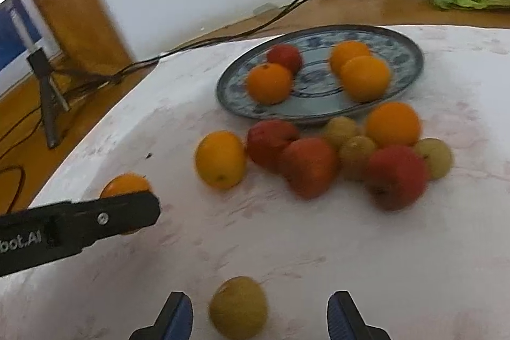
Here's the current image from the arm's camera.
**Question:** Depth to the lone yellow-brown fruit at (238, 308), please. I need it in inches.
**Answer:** 5.1 in

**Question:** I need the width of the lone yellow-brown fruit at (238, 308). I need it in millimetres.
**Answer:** 26 mm

